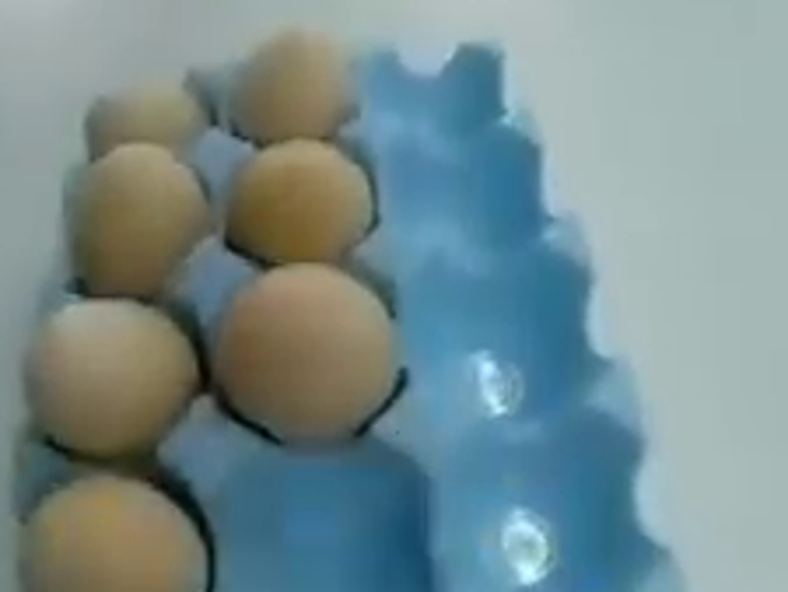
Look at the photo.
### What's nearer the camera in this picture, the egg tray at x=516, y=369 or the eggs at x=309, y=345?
The eggs, it seems.

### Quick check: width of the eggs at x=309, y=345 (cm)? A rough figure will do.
4 centimeters or so.

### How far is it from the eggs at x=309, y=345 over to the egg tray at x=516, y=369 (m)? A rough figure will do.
Close to 0.06 meters.

